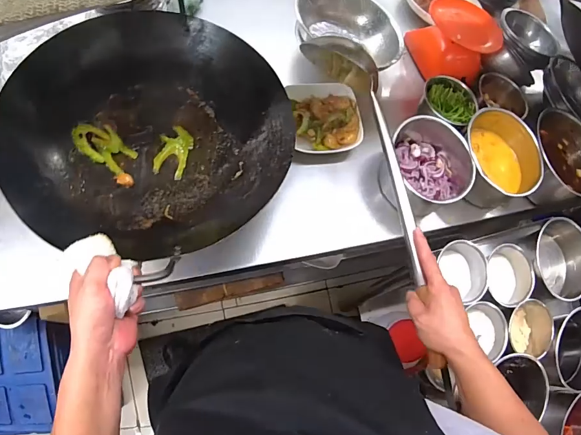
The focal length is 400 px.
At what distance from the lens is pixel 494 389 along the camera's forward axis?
0.399 meters

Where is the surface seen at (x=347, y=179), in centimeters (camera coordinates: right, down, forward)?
(11.1, -7.3, 76.8)

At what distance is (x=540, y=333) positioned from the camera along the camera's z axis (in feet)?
2.477

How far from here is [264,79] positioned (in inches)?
23.94

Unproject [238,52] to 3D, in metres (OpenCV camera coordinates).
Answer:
(-0.083, -0.277, 0.618)

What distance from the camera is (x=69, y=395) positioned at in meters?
0.316

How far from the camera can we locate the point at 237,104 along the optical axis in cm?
62.5

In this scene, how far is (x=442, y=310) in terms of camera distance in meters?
0.456

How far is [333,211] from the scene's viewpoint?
0.775 meters

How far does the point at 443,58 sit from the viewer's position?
77.1 cm

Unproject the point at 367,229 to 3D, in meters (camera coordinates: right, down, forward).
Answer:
(0.154, 0.024, 0.789)

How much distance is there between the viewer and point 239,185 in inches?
22.37

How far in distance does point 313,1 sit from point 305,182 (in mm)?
388

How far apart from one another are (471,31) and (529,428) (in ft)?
2.393
